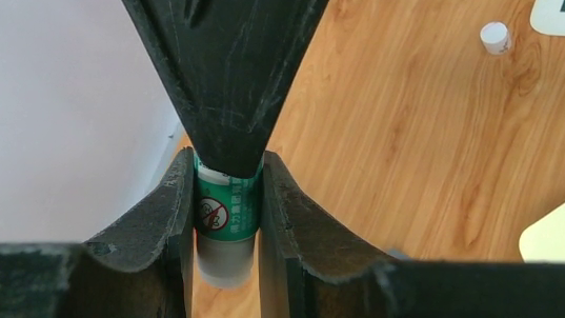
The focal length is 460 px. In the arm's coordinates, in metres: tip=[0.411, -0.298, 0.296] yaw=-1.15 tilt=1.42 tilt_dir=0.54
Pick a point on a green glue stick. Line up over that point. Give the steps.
Green glue stick: at (225, 195)
Going straight down, the gripper lands at: (464, 266)
Gap right in the image ≈ 0.017 m (measured parallel to the ground, though from here the point appears left of the landing spot)
Gap up in the image ≈ -0.021 m (measured parallel to the ground, though from here the point appears above the landing spot)
Image right, in the arm's axes = (cos(yaw), sin(yaw)) = (cos(-1.15), sin(-1.15)) = (0.408, -0.913)
Image up, in the arm's axes = (-sin(yaw), cos(yaw)) = (0.913, 0.408)
Move = gap right × image right + gap up × image up = 0.017 × (0.408, -0.913) + (-0.021) × (0.913, 0.408) = (-0.012, -0.024) m
Goal = tip + move = (0.411, -0.298) + (-0.012, -0.024) = (0.399, -0.322) m
Length of the move = √((-0.012)² + (-0.024)²) = 0.027 m
Already lined up (within 0.02 m)? 0.027 ≥ 0.02, so no
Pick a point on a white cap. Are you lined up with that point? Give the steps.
White cap: at (495, 32)
Going straight down, the gripper lands at: (464, 266)
Gap right in the image ≈ 0.068 m
Gap up in the image ≈ 0.171 m
Image right, in the arm's axes = (cos(yaw), sin(yaw)) = (cos(-1.15), sin(-1.15)) = (0.408, -0.913)
Image up, in the arm's axes = (-sin(yaw), cos(yaw)) = (0.913, 0.408)
Move = gap right × image right + gap up × image up = 0.068 × (0.408, -0.913) + 0.171 × (0.913, 0.408) = (0.184, 0.008) m
Goal = tip + move = (0.411, -0.298) + (0.184, 0.008) = (0.595, -0.290) m
Length of the move = √(0.184² + 0.008²) = 0.184 m
Lined up (within 0.02 m)? 0.184 ≥ 0.02, so no
